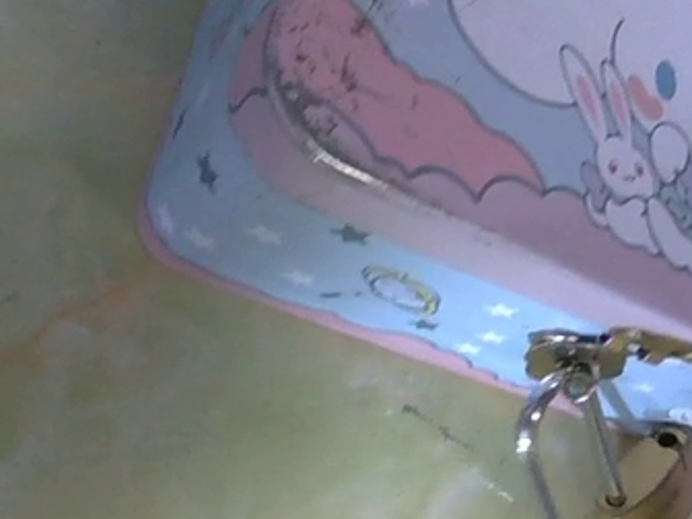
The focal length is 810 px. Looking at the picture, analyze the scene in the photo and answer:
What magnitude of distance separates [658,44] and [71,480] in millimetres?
135

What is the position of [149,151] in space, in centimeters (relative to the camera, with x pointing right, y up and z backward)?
(-4.1, 2.2, -17.4)

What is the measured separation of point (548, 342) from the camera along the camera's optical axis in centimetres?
15.2

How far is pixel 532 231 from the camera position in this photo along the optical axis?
12.1cm

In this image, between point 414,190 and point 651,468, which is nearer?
point 414,190

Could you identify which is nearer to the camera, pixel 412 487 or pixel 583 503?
pixel 412 487

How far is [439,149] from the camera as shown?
0.116m

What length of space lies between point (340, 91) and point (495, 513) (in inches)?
4.95

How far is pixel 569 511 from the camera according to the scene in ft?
0.676

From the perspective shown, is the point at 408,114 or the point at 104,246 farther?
the point at 104,246

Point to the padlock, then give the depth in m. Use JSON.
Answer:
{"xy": [647, 493], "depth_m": 0.191}

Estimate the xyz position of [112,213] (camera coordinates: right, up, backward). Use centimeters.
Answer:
(-4.7, 0.9, -16.7)

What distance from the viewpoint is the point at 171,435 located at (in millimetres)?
163

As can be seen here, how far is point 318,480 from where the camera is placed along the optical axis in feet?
0.574

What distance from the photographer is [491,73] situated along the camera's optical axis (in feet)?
0.405

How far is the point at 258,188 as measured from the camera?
12.2 cm

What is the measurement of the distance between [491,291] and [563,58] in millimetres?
41

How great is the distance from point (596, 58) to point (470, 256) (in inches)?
1.69
